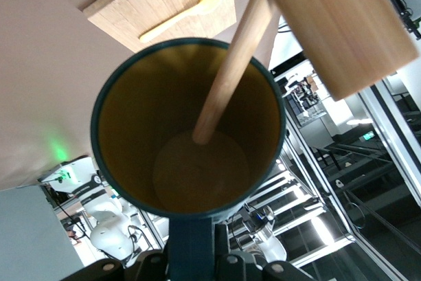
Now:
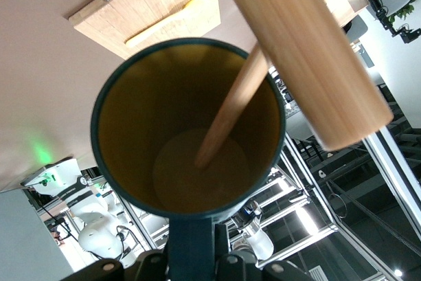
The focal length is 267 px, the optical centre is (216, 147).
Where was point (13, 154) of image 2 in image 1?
[30, 149]
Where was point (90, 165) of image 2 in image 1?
hidden
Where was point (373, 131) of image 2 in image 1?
[394, 69]
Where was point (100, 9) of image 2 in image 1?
[114, 1]
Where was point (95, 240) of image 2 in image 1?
[106, 238]
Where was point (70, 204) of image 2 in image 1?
[83, 202]
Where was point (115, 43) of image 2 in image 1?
[128, 38]
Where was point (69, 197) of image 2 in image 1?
[83, 195]
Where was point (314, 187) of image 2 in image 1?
[330, 195]
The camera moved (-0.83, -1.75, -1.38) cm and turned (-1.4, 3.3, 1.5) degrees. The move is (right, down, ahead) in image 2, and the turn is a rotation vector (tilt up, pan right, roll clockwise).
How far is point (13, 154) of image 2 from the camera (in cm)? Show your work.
Match in image 1: (30, 149)
Lens distortion: small
With the camera's turn undone = (30, 149) rotated by (1.4, -3.3, -1.5) degrees = (6, 148)
Shift in x = 6 - 13 = -7 px, too small to triangulate
Depth ~ 75.0 cm
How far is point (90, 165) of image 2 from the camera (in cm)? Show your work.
Match in image 1: hidden, so can't triangulate
Depth ~ 164.0 cm
